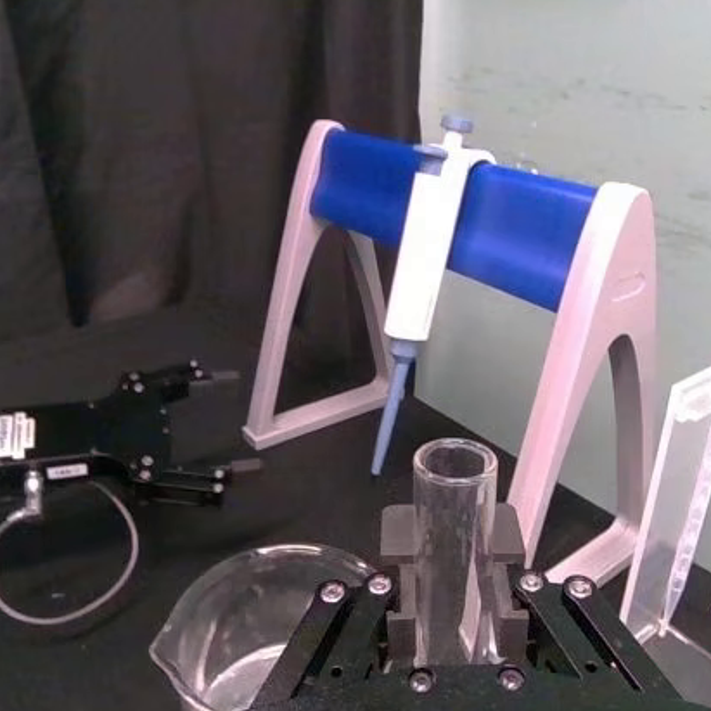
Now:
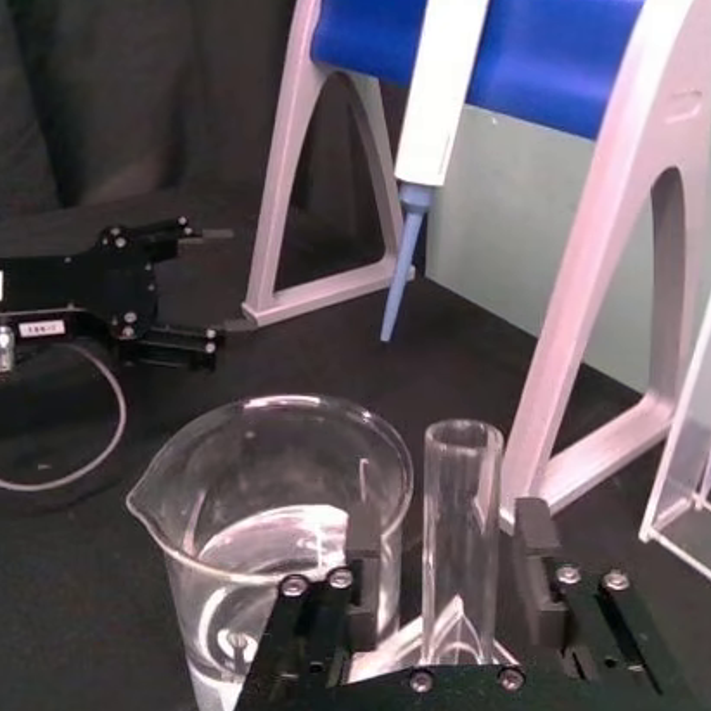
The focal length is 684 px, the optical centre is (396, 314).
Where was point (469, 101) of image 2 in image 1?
[449, 267]
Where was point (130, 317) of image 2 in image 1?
[147, 461]
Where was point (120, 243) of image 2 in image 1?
[138, 388]
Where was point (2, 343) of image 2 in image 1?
[32, 487]
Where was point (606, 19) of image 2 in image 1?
[561, 214]
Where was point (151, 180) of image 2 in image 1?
[157, 298]
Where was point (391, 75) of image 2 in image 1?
[382, 237]
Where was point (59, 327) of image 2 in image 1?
[83, 470]
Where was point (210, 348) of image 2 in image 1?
[218, 488]
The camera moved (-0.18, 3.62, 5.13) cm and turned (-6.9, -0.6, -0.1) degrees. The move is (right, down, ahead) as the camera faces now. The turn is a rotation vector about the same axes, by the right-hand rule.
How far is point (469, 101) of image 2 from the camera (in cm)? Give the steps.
Same point in image 1: (449, 267)
Lens distortion: small
Corrected for the turn = (449, 267) rotated by (6.9, 0.6, 0.1) degrees = (457, 183)
Disparity in y = 183 - 101 = 82 px
Pixels from centre = 183 - 314 = -131 px
Depth = (focal length · move down - pixels from centre · move ahead) / disparity = (684 · 3.62 - (-131) · 5.13) / 82 = (2476.08 - (-672.03)) / 82 = 3148.11 / 82 = 38.4 cm
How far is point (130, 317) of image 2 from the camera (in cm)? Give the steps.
Same point in image 1: (147, 461)
Lens distortion: small
Corrected for the turn = (147, 461) rotated by (6.9, 0.6, 0.1) degrees = (159, 376)
Disparity in y = 376 - 317 = 59 px
Pixels from centre = 376 - 314 = 62 px
Depth = (focal length · move down - pixels from centre · move ahead) / disparity = (684 · 3.62 - 62 · 5.13) / 59 = (2476.08 - 318.06) / 59 = 2158.02 / 59 = 36.6 cm
